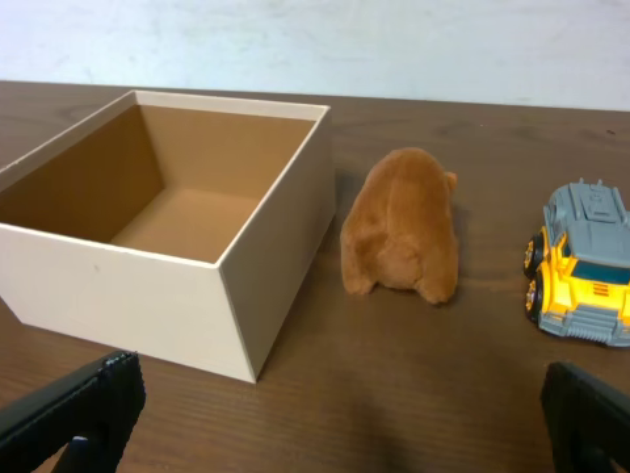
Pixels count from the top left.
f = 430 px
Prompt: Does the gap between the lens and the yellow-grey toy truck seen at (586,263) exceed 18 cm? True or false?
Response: true

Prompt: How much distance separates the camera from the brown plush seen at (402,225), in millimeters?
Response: 273 mm

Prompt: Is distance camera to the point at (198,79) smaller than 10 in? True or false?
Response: false

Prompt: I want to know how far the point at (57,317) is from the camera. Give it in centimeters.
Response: 29 cm

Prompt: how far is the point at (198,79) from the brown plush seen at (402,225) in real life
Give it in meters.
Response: 0.50 m

